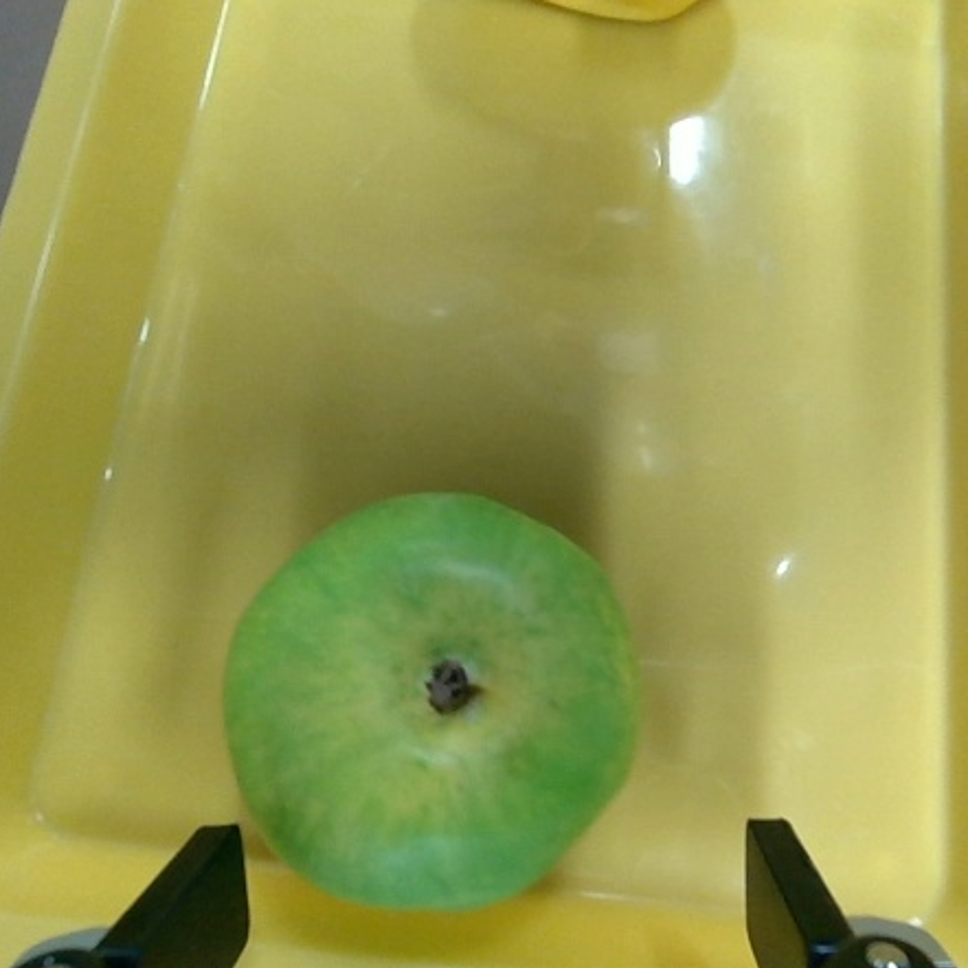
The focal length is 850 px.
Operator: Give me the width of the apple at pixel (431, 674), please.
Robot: Just about 7.1 cm.
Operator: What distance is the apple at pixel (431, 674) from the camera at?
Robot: I'd estimate 13.9 cm.
